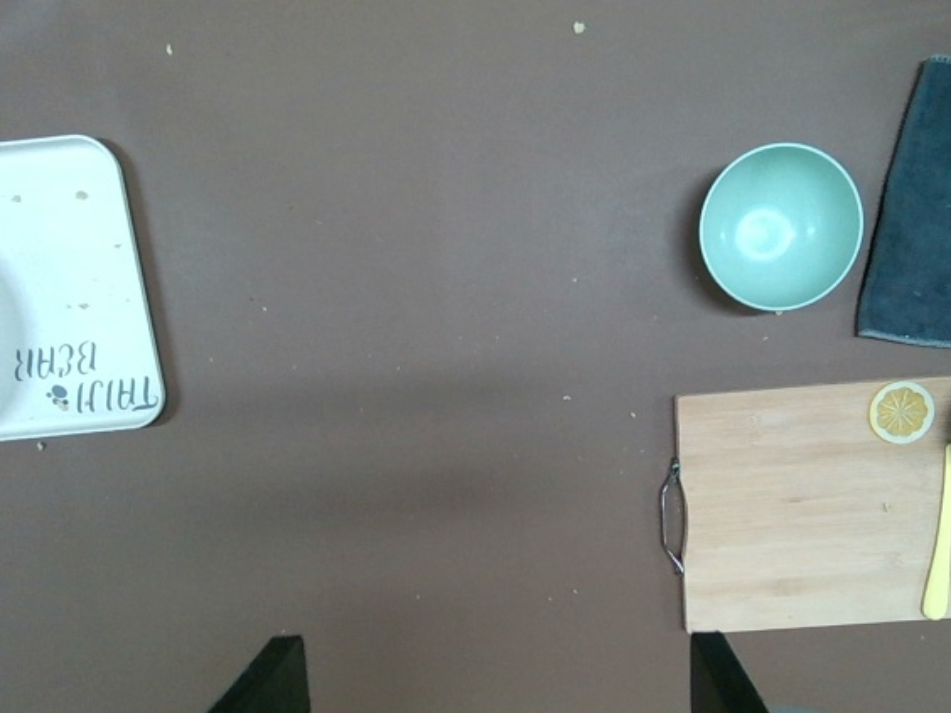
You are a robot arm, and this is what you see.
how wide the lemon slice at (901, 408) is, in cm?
6
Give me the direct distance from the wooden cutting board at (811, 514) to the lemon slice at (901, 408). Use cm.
13
